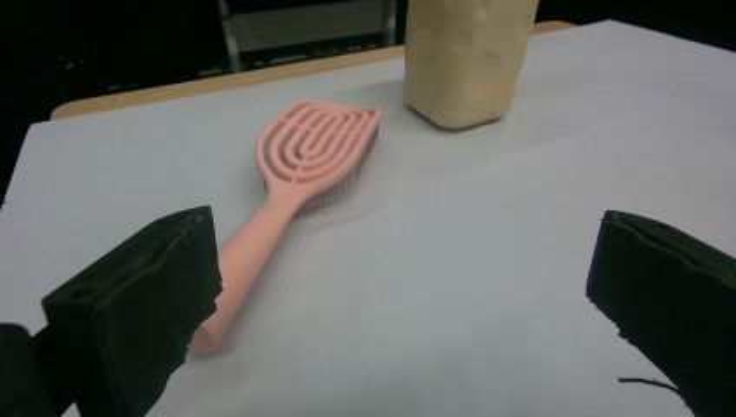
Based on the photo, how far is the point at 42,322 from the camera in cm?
18.7

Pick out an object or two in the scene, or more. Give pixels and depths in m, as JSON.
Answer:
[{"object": "hairbrush", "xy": [304, 164], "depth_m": 0.243}]

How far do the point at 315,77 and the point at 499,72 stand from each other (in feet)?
0.700

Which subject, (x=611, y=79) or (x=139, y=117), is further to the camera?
(x=611, y=79)

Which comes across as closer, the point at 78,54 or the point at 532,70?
the point at 532,70

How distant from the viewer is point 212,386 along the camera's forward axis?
16.3 cm

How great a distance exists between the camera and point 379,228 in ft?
0.788

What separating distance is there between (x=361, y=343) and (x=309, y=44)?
5.854ft

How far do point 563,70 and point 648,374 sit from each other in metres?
0.386

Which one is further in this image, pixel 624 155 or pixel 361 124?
pixel 624 155

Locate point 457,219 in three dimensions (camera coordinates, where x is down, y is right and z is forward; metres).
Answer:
(0.007, 0.058, 0.246)

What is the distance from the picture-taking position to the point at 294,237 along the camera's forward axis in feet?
0.767

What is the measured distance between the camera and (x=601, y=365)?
0.171 metres

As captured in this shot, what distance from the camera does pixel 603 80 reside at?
42.6 centimetres

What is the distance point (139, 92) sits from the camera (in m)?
0.447

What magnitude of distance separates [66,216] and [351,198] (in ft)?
0.621

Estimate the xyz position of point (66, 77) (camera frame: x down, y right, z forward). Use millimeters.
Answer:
(-432, -991, 1229)

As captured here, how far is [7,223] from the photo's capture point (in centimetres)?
24.2
